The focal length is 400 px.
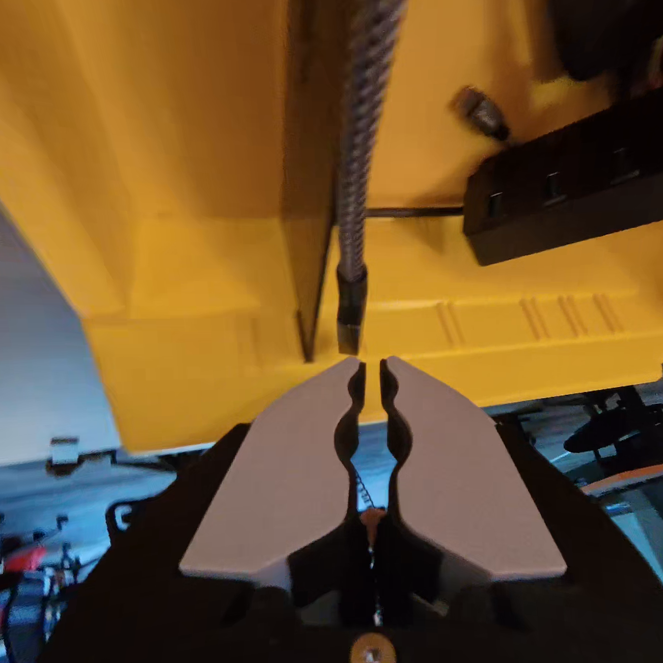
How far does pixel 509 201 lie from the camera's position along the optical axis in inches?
6.53

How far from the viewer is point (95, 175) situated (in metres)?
0.144

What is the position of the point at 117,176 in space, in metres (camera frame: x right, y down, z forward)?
(-0.077, -0.054, 0.164)

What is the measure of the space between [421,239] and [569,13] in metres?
0.094

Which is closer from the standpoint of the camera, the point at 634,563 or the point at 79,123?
the point at 634,563

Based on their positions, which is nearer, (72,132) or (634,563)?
(634,563)

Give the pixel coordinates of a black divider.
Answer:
(309, 169)

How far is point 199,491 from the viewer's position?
0.253ft

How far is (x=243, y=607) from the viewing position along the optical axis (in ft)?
0.186

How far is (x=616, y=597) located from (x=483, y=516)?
0.023m

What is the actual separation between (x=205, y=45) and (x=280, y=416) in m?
0.120

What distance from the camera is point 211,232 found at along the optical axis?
0.613 ft

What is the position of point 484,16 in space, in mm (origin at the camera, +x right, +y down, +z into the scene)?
(53, -105, 146)

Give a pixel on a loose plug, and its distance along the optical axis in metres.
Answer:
(483,113), 0.165 metres

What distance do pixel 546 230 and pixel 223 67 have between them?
0.129m

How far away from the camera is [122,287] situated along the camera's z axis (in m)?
0.159

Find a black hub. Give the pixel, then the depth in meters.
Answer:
(640, 200), 0.136 meters

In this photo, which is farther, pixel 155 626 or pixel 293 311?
pixel 293 311

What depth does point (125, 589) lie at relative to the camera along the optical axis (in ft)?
0.195

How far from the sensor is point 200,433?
14.3 cm

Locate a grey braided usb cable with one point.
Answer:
(362, 169)
